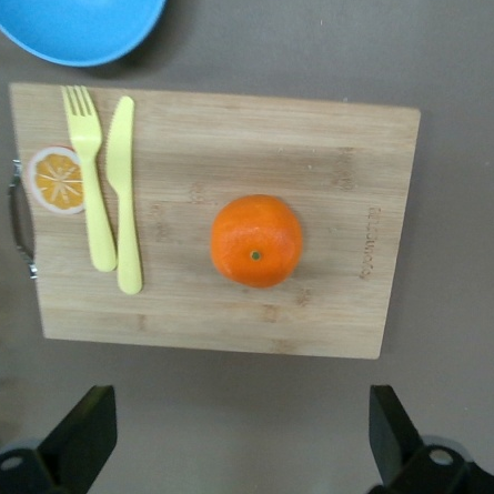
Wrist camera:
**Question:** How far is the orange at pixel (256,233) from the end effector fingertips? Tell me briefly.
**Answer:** The straight-line distance between the gripper tips and the orange at pixel (256,233) is 0.167m.

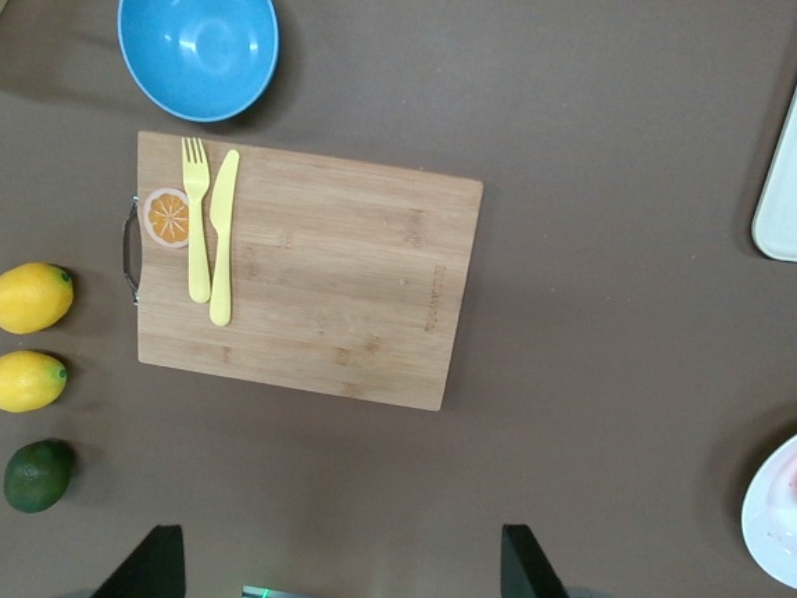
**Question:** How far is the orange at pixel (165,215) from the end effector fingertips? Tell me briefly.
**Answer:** The straight-line distance between the gripper tips and the orange at pixel (165,215) is 0.445m.

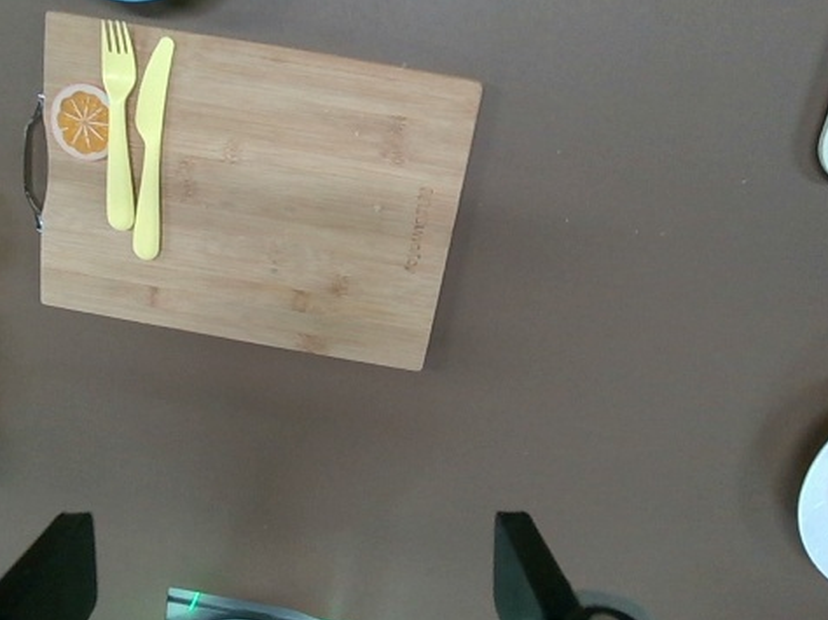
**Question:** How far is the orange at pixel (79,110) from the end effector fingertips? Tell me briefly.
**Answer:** The straight-line distance between the gripper tips and the orange at pixel (79,110) is 0.441m.

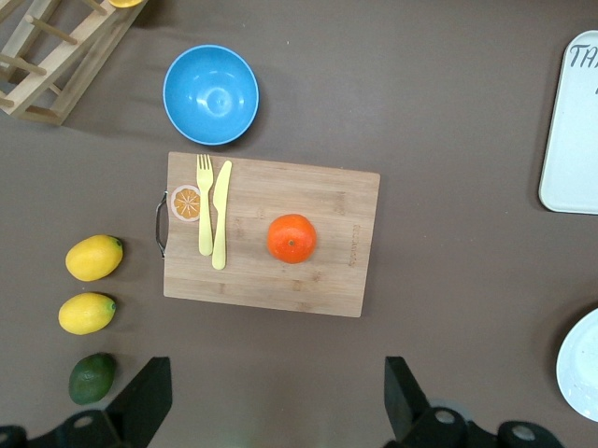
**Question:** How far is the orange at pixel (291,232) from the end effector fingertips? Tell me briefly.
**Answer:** The straight-line distance between the gripper tips and the orange at pixel (291,232) is 0.357m.

